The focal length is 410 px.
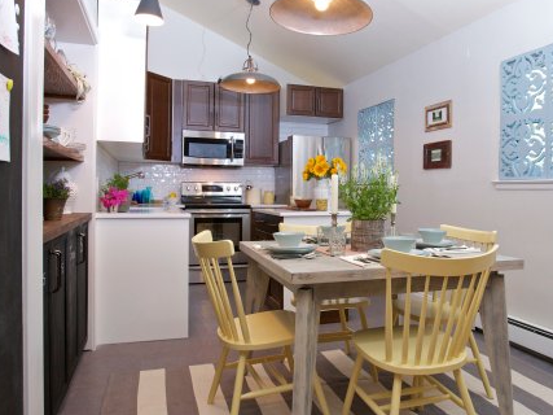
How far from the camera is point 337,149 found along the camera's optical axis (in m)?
5.01

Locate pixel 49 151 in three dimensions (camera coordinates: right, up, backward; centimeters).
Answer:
(-115, 29, -219)

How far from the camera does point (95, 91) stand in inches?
110

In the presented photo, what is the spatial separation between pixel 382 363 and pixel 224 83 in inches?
112

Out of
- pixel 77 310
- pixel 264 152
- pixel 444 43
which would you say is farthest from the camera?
pixel 264 152

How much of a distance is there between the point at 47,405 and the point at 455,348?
62.9 inches

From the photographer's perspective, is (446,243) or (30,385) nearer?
(30,385)

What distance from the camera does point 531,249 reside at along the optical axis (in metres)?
2.72

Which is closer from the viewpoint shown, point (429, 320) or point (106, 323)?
point (429, 320)

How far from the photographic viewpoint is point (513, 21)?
2805 millimetres

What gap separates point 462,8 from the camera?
10.0 feet

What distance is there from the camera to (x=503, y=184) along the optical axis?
2.91 metres

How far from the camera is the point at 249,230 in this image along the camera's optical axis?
4.90 m

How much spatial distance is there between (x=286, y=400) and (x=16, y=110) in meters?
1.74

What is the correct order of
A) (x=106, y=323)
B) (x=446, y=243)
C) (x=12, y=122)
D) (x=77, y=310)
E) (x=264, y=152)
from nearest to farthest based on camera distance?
(x=12, y=122), (x=446, y=243), (x=77, y=310), (x=106, y=323), (x=264, y=152)

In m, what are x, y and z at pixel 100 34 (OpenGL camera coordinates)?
(-1.21, 1.19, -2.91)

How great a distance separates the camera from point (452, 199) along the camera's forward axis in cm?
342

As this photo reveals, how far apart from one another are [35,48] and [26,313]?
0.79m

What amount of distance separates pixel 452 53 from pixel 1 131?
11.0 feet

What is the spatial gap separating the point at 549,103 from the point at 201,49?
419cm

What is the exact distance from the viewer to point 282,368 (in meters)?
2.45

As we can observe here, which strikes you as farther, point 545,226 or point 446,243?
point 545,226

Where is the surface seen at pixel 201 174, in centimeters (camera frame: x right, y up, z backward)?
(-96, 43, -541)
